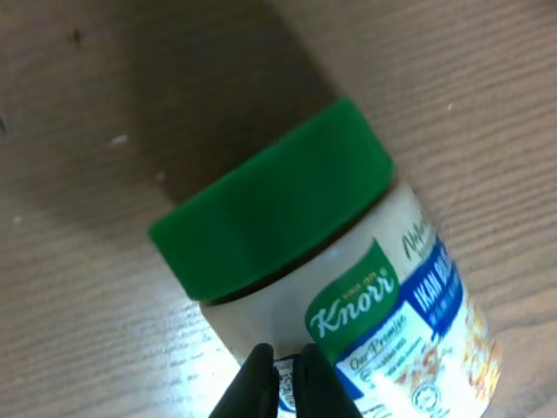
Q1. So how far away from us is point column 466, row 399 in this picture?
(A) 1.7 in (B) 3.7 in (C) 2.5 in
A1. B

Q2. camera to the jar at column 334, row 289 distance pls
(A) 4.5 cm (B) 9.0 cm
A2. B

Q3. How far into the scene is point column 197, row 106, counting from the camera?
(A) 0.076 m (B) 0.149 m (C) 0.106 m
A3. B

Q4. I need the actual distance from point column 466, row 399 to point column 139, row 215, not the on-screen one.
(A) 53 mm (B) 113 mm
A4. B

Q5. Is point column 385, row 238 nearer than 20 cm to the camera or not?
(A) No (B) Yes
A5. B

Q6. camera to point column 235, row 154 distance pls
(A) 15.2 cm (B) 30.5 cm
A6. A

